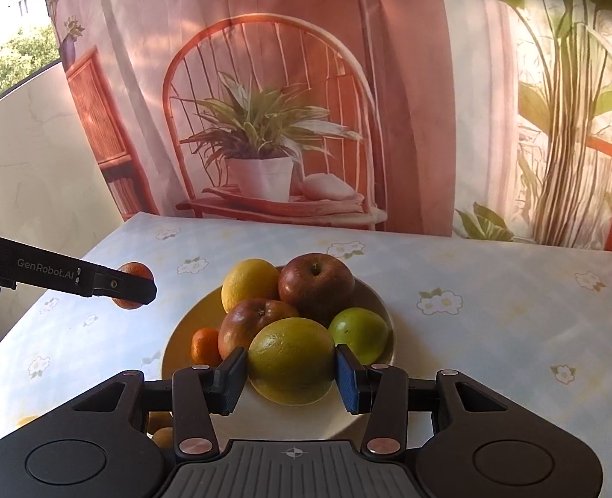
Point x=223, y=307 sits 29.3 centimetres from the camera.
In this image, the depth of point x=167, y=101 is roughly 54.9 centimetres.
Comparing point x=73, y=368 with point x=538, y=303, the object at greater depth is point x=73, y=368.
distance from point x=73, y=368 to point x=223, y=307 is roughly 22.2 centimetres
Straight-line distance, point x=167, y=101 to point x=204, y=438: 64.9 centimetres.
